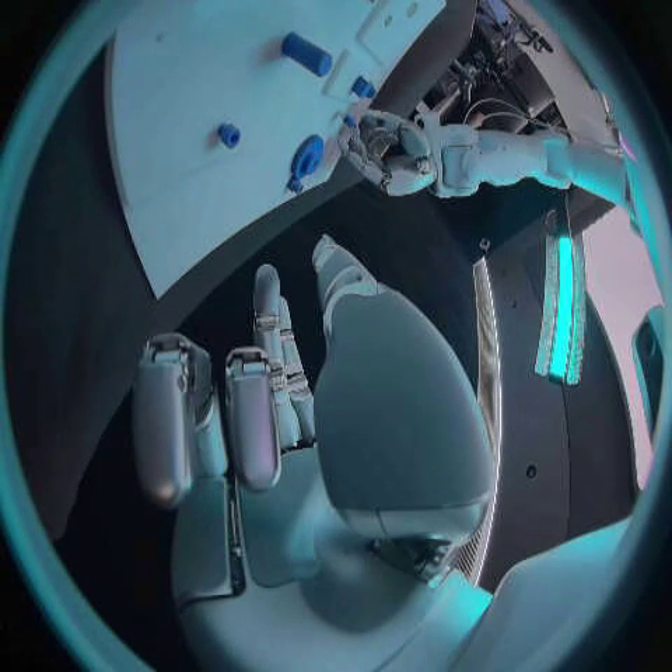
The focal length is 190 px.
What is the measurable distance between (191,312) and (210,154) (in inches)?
8.44

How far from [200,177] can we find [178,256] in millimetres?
77

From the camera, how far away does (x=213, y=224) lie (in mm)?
177

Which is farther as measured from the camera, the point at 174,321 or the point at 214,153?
the point at 174,321

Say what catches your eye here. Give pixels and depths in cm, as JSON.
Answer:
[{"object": "board", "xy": [184, 182], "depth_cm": 10.4}]

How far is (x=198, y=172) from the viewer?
110mm

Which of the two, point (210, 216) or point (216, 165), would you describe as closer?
point (216, 165)

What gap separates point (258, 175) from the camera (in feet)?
0.604

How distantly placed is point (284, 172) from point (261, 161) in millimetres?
63

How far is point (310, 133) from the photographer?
0.196m

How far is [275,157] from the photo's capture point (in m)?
0.183

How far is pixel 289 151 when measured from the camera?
0.195 meters

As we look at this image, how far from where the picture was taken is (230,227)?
0.692 feet

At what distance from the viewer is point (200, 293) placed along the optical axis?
0.842 ft

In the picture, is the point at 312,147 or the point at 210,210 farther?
the point at 312,147

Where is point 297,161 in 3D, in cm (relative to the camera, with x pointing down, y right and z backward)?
(-19.3, -4.7, -21.6)

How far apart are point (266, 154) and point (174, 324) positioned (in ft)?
0.754

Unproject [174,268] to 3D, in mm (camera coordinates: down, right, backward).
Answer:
(-59, -172, -158)
